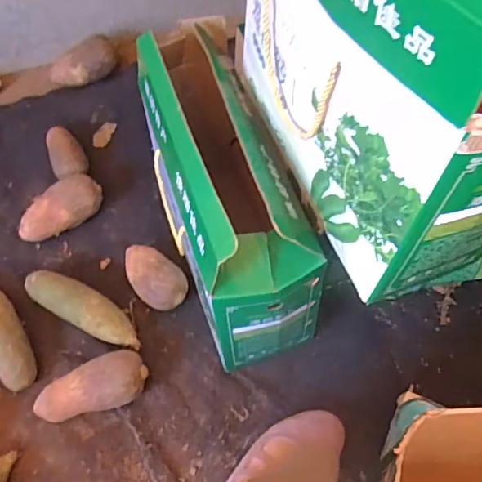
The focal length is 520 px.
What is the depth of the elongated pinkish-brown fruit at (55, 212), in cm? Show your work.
Opposite edges: (20, 238), (97, 183)
Real size ≈ 16.4 cm
Apparent size = √((97 - 20)² + (238 - 183)²) = 95 px
Depth = focal length × real size / apparent size = 520 × 16.4 / 95 = 89.8 cm
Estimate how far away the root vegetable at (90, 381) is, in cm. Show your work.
Opposite edges: (34, 411), (147, 367)
Real size ≈ 17.2 cm
Apparent size = √((147 - 34)² + (411 - 367)²) = 121 px
Depth = focal length × real size / apparent size = 520 × 17.2 / 121 = 73.9 cm
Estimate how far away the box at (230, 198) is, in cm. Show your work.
Opposite edges: (150, 33), (272, 354)
Real size ≈ 47.5 cm
Apparent size = √((272 - 150)² + (354 - 33)²) = 343 px
Depth = focal length × real size / apparent size = 520 × 47.5 / 343 = 72.0 cm
